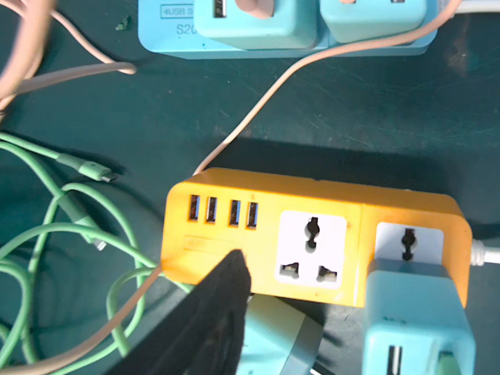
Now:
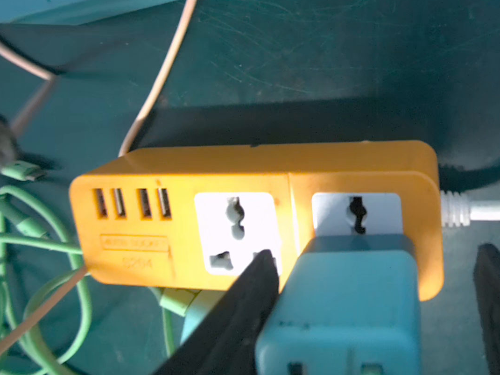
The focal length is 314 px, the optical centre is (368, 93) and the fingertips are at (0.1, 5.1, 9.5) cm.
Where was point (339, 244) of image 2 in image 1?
[393, 266]
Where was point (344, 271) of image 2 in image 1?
[411, 286]
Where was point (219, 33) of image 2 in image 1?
[308, 88]
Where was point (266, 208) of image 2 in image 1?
[339, 229]
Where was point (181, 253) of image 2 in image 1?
[255, 260]
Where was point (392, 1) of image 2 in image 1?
[443, 90]
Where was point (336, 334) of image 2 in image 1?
[425, 329]
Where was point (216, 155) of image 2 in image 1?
[293, 183]
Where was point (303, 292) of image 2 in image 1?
[388, 298]
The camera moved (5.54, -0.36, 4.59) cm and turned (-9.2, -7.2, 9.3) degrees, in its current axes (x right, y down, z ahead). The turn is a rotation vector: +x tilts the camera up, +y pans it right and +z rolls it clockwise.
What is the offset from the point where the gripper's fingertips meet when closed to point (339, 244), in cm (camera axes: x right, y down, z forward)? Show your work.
Match in image 1: (393, 266)
Lens distortion: small
Without the rotation = (393, 266) rotated by (9.2, 7.2, -9.3) degrees = (453, 199)
Parallax in x = 453 - 339 = 114 px
Pixels from centre = 453 - 368 = 85 px
Depth = (focal length · move right - pixels from centre · move ahead) / parallax = (314 · 5.54 - 85 · 4.59) / 114 = (1739.56 - 390.15) / 114 = 1349.41 / 114 = 11.8 cm
Right of the camera ≈ -1.1 cm
Down from the camera ≈ 5.3 cm
Offset = (right, down, depth) - fingertips = (-1.1, 5.3, 11.8) - (0.1, 5.1, 9.5) = (-1.2, 0.2, 2.3) cm
Is that point where the fingertips would close? no
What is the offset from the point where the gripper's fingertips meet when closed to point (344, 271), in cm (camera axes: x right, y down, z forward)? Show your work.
Match in image 1: (411, 286)
Lens distortion: small
Without the rotation = (411, 286) rotated by (9.2, 7.2, -9.3) degrees = (473, 215)
Parallax in x = 473 - 344 = 129 px
Pixels from centre = 473 - 368 = 105 px
Depth = (focal length · move right - pixels from centre · move ahead) / parallax = (314 · 5.54 - 105 · 4.59) / 129 = (1739.56 - 481.95) / 129 = 1257.61 / 129 = 9.7 cm
Right of the camera ≈ -0.8 cm
Down from the camera ≈ 5.2 cm
Offset = (right, down, depth) - fingertips = (-0.8, 5.2, 9.7) - (0.1, 5.1, 9.5) = (-0.9, 0.1, 0.2) cm
Is that point where the fingertips would close? yes
